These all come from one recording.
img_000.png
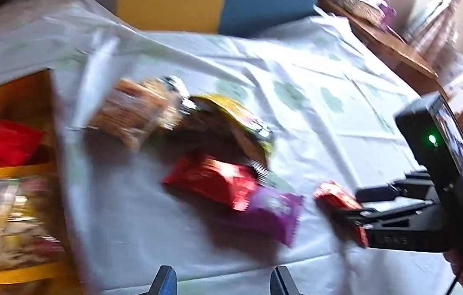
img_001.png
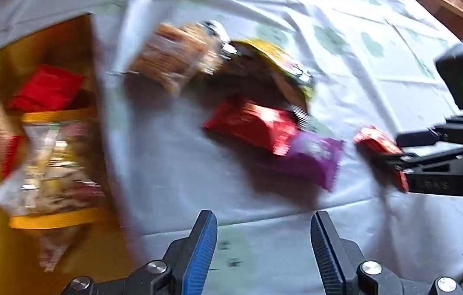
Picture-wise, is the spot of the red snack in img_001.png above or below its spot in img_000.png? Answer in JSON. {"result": "above"}
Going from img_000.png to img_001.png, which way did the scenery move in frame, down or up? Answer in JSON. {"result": "up"}
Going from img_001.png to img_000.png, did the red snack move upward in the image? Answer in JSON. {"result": "no"}
